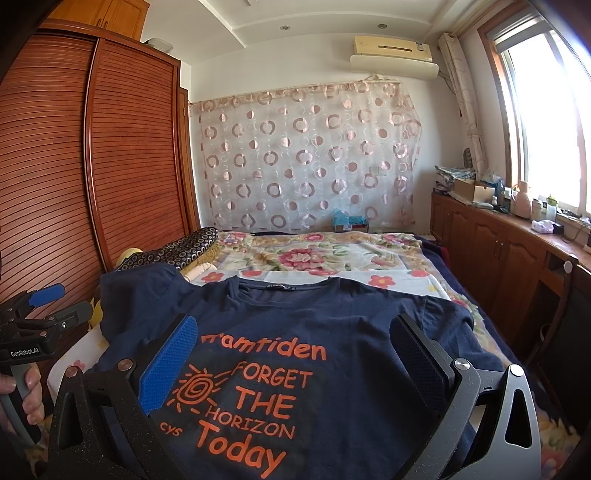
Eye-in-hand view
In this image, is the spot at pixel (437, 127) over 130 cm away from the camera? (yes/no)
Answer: Yes
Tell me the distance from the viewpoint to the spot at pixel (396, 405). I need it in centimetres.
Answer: Close to 17.2 cm.
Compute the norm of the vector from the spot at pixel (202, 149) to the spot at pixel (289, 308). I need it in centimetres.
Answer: About 230.1 cm.
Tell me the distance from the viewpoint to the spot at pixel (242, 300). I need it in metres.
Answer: 0.393 m.
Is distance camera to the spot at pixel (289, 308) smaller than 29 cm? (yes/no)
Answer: No
